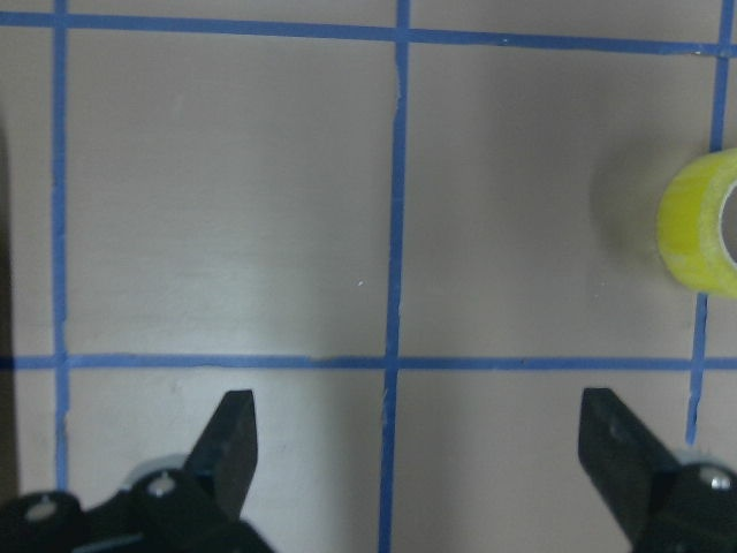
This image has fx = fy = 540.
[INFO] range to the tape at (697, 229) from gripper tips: 12 in
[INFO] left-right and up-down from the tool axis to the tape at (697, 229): right 8 in, then up 1 in
